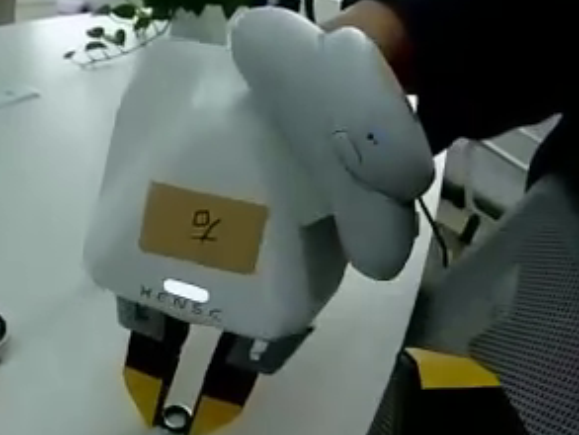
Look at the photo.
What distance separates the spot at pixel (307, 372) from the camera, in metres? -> ~0.265 metres
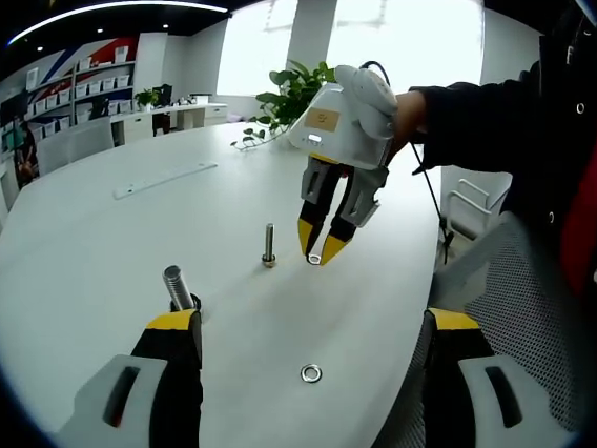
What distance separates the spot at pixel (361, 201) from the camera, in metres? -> ~0.209 metres
